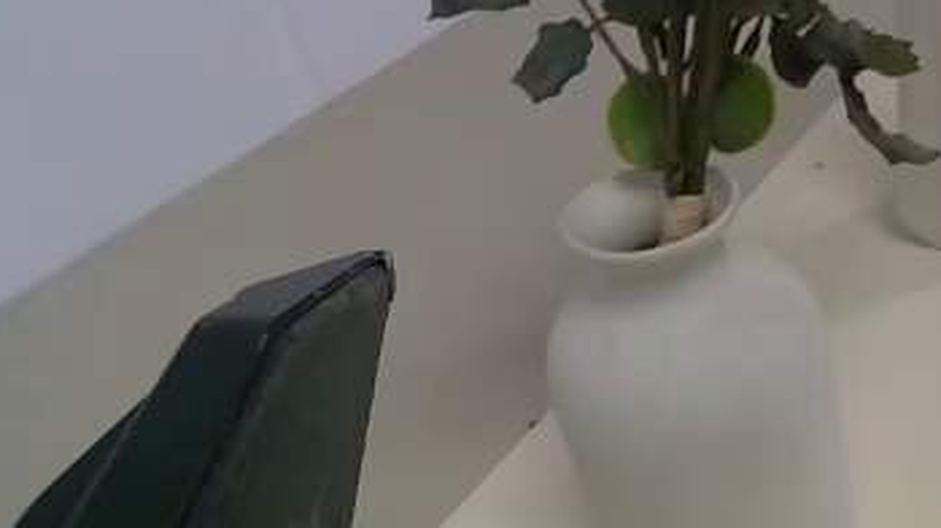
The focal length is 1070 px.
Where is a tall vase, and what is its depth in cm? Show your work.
Position in the image: (691, 359)
Opposite edges: (566, 445), (834, 400)
Apparent size = √((834 - 566)² + (445 - 400)²) = 272 px
Actual size ≈ 7.3 cm
Depth = focal length × actual size / apparent size = 1070 × 7.3 / 272 = 28.7 cm
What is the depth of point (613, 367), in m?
0.269
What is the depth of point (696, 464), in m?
0.270
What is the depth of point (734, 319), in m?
0.267
